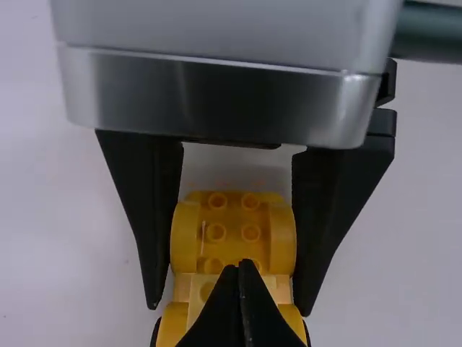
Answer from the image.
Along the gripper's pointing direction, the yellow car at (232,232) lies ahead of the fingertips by 0.029 meters.
